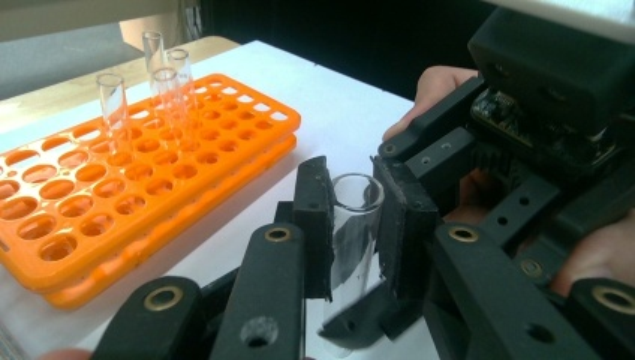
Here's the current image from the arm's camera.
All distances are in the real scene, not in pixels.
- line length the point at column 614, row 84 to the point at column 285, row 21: 53.0 inches
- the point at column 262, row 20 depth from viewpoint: 52.7 inches
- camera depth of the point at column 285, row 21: 50.1 inches
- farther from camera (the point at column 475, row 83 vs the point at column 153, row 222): The point at column 153, row 222
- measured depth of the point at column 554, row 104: 3.9 inches
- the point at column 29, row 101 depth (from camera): 15.5 inches
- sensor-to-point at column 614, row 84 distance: 3.2 inches
